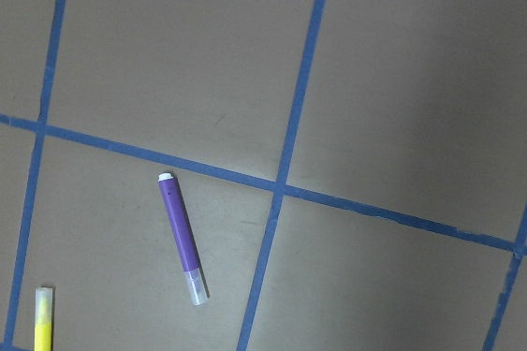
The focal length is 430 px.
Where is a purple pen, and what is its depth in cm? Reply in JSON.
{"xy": [168, 182], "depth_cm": 41.8}
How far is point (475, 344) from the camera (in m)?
0.441
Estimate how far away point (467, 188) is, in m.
0.419
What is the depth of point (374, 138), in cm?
41.6
